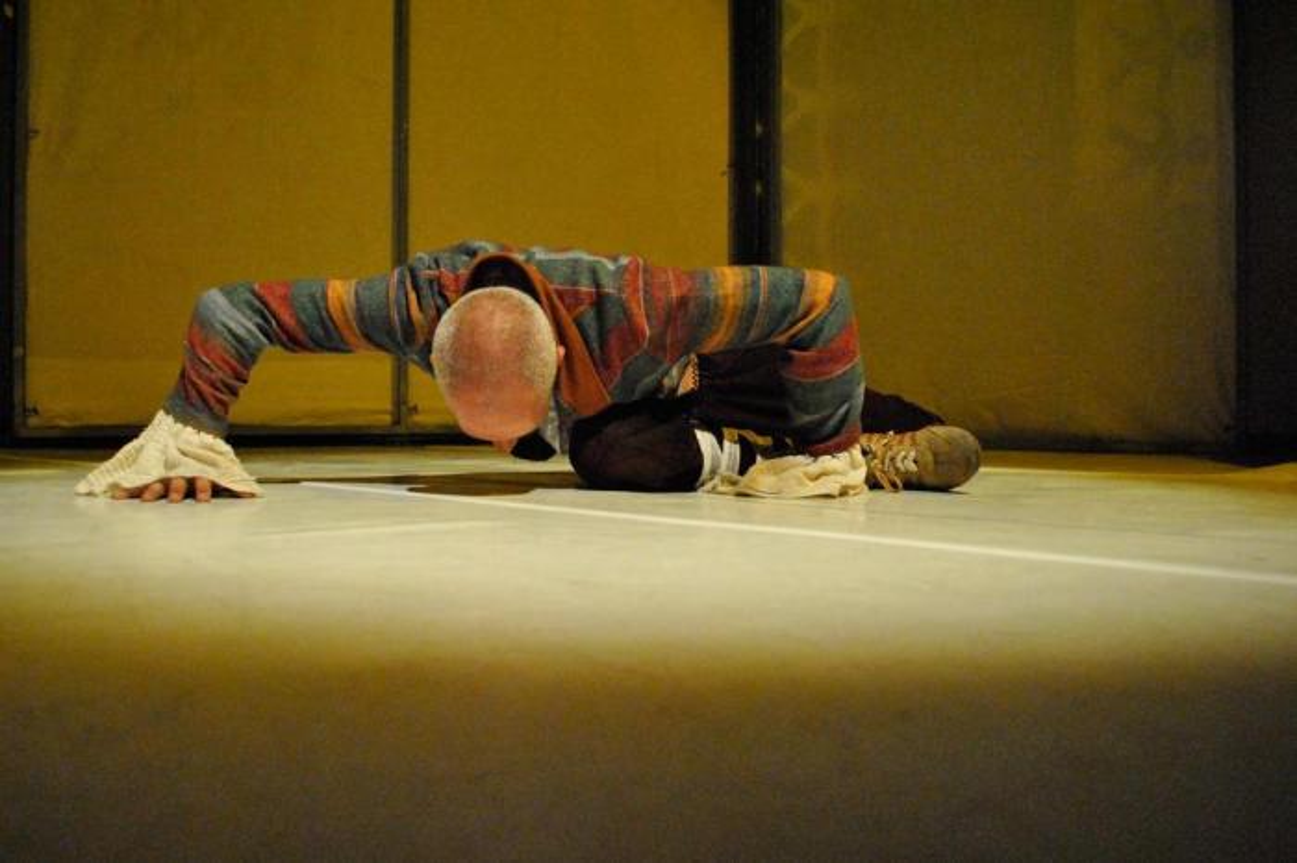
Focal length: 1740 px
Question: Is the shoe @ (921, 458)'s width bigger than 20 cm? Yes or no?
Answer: No

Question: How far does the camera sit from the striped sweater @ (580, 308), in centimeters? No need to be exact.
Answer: 215 cm

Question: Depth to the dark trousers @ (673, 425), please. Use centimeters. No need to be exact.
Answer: 243 cm

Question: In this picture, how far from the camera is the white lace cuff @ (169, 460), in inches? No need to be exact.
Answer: 85 in

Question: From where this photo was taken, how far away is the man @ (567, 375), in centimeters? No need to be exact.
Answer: 214 cm

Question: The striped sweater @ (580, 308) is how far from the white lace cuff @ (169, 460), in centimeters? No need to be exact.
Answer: 55 cm

